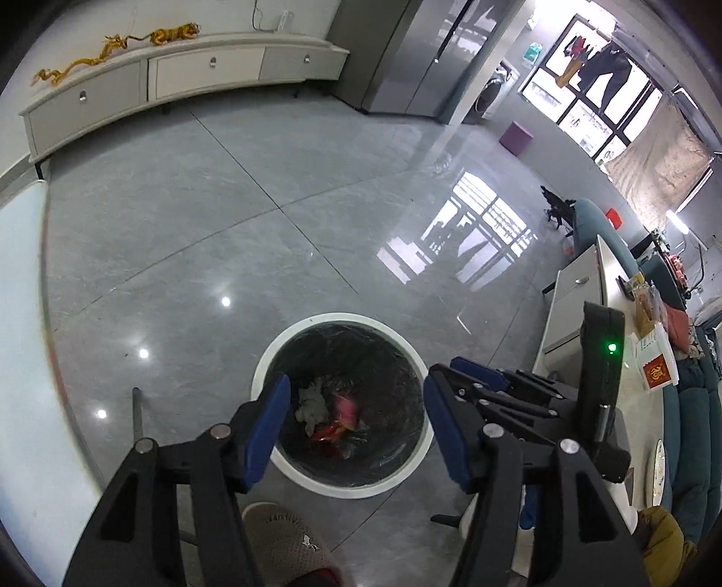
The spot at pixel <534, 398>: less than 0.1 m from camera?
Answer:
No
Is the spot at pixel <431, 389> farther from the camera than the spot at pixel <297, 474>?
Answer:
No
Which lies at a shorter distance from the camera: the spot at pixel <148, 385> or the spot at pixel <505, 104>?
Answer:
The nearer one is the spot at pixel <148, 385>.
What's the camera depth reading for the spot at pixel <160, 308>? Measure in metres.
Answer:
Roughly 0.530 m.
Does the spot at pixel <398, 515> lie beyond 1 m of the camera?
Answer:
No
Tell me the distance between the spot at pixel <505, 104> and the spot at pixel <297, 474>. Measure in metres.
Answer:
I get 3.901 m.
